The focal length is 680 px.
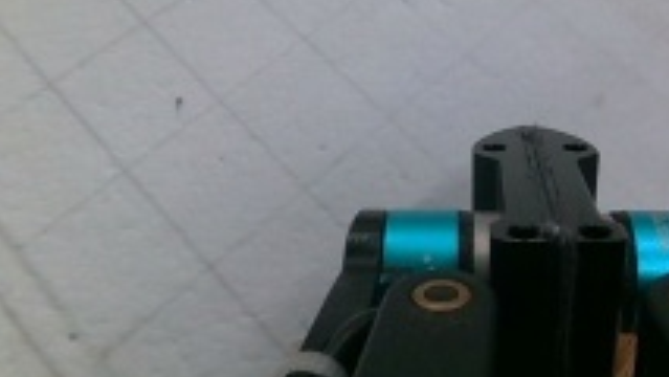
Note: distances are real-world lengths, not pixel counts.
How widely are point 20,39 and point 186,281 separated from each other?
0.194 ft

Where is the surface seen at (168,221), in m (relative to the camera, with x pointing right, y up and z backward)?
(-0.026, -0.005, -0.119)

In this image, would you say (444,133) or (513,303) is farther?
(444,133)

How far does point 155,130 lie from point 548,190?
0.075 meters

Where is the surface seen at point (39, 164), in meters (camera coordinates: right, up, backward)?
(-0.049, 0.004, -0.126)

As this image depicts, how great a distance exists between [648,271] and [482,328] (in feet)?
0.079

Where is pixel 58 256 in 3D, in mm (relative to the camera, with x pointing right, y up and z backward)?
(-43, -11, -119)

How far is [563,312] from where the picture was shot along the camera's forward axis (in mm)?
69

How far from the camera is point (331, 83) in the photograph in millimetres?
127

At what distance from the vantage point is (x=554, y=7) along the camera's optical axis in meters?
0.129

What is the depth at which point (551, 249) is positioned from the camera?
6.8 cm

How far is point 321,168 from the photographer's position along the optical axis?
12.0cm

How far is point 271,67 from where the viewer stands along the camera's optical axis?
13.0cm

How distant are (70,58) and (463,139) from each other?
2.90 inches

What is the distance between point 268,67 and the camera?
0.425ft

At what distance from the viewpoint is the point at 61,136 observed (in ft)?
0.420

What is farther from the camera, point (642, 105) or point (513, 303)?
point (642, 105)

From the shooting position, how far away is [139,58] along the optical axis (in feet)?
0.437

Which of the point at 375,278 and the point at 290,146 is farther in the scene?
the point at 290,146

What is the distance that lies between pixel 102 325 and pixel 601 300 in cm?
7.8

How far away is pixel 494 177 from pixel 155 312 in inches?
2.29
